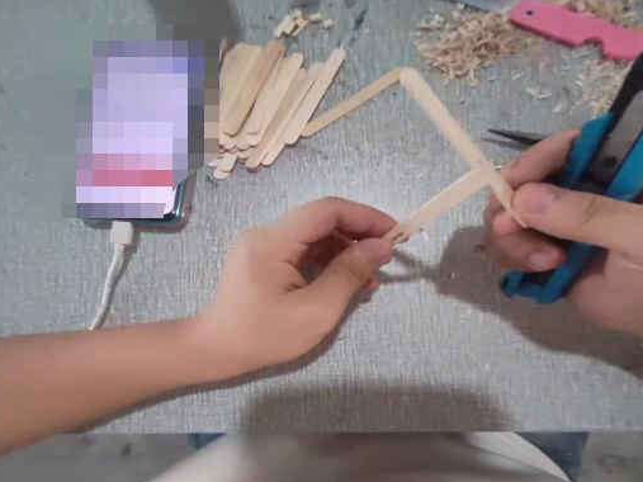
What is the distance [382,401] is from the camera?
24.5 cm

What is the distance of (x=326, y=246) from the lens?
24.2 cm

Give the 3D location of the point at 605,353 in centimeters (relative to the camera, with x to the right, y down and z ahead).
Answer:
(18.2, 9.6, 25.5)

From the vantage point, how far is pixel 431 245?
0.279 m

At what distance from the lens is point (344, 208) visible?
196mm

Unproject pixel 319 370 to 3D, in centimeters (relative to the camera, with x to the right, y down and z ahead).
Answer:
(-0.1, 11.2, 25.2)

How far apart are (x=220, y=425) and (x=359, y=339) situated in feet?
0.398

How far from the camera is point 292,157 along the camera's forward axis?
302 millimetres

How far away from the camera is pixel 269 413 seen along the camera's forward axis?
0.796ft

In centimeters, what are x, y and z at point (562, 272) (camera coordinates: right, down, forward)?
(11.9, 2.2, 20.9)

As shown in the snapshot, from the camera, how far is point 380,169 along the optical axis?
0.976 ft

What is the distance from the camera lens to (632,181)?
0.170 meters

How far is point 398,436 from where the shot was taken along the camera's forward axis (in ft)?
0.976
